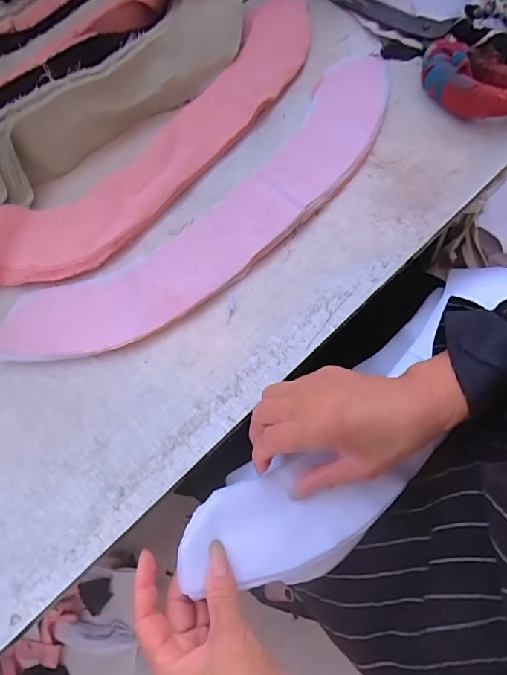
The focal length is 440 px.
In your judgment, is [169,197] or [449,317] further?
[169,197]

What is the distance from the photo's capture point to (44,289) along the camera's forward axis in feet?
1.220

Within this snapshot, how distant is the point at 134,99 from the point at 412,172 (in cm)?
27.0

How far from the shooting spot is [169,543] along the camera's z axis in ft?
2.294

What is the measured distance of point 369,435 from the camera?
0.938ft

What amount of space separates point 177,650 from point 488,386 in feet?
0.842

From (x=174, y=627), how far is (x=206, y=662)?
40 millimetres

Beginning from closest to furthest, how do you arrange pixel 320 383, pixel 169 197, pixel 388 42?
pixel 320 383, pixel 169 197, pixel 388 42

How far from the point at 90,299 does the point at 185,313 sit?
0.081 m

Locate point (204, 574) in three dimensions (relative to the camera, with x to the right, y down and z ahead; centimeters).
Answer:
(-3.4, 16.0, 29.4)

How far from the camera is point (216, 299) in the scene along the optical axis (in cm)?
36.8

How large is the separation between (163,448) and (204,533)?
6.8 cm

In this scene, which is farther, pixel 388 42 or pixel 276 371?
pixel 388 42

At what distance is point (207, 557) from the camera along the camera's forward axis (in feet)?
0.983

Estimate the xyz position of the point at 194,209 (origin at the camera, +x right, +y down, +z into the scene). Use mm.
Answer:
(-54, -116, 396)

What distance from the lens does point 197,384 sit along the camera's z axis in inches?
13.67

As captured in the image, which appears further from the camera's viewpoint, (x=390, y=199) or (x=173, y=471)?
(x=390, y=199)

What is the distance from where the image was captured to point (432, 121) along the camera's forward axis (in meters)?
0.432

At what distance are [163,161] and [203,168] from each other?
0.038 m

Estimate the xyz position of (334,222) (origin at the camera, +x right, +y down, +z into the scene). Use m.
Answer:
(0.071, -0.102, 0.395)

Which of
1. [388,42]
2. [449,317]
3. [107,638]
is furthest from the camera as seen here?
[107,638]

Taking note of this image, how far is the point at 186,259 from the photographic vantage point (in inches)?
14.66

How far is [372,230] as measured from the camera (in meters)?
0.393
